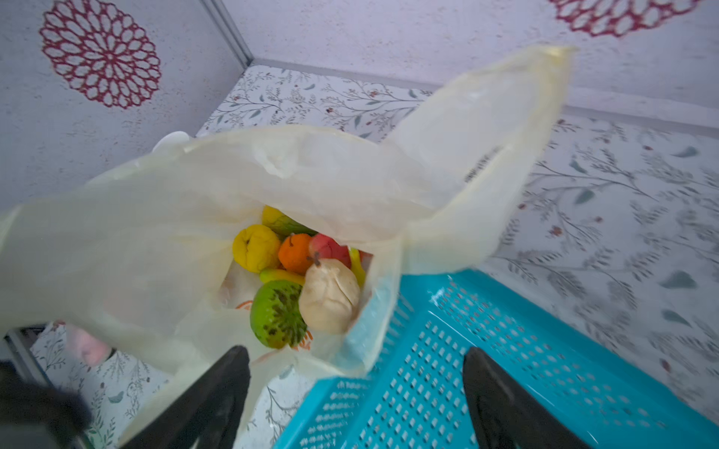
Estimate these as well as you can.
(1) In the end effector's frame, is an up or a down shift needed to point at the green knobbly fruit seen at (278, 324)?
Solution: down
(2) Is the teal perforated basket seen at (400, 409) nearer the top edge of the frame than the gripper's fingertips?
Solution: no
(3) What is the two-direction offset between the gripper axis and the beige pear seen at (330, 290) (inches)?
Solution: left 0.9 inches, then down 3.5 inches
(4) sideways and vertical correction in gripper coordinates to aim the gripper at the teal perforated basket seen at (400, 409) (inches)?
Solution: right 2.0 inches, then down 8.7 inches
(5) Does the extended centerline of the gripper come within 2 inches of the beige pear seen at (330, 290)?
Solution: no
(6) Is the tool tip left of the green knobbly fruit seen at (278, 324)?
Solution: no
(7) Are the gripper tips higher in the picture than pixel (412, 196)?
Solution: no
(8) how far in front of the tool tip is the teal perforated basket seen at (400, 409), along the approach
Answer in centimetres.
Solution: roughly 10.1 centimetres
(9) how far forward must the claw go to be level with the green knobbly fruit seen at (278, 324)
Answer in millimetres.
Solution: roughly 136 millimetres
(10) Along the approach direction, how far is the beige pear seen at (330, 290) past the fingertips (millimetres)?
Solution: roughly 135 millimetres
